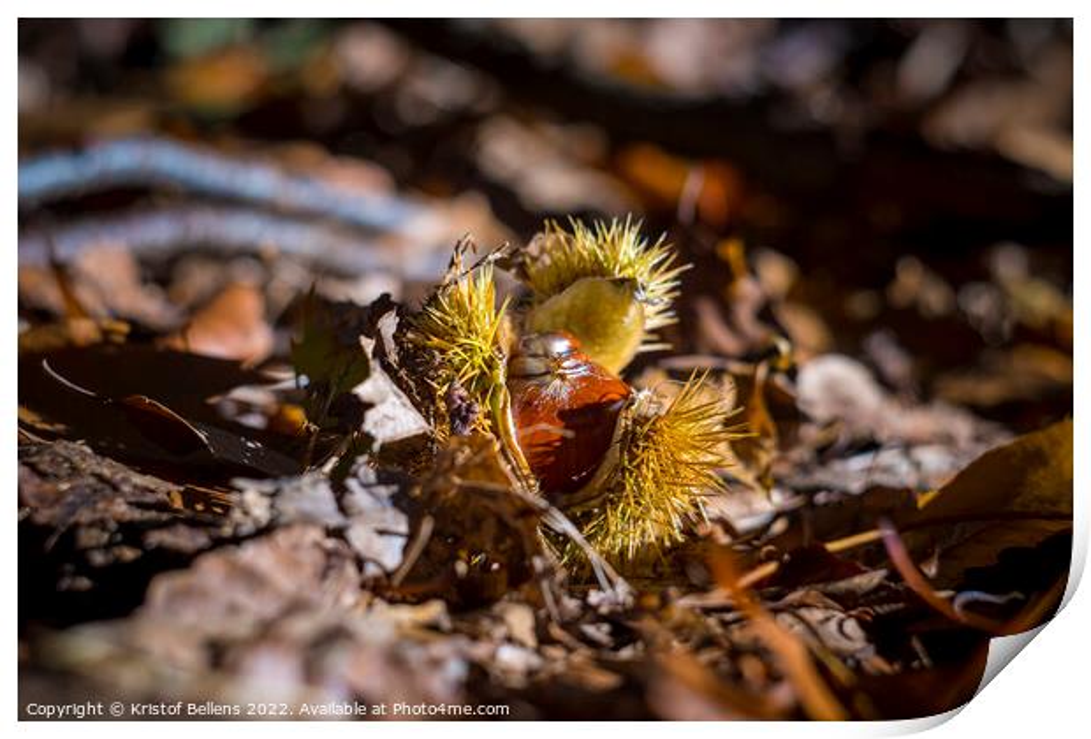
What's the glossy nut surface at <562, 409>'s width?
2.6 centimetres
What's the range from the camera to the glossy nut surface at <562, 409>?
27.8 centimetres
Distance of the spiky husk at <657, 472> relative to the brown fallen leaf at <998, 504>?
7.1 centimetres
